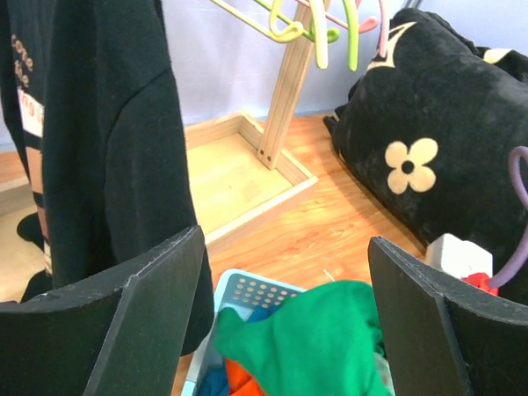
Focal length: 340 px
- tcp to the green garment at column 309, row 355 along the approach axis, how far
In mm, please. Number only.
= 6
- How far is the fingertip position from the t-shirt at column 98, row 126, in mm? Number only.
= 110
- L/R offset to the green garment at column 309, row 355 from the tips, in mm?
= 21 to the right
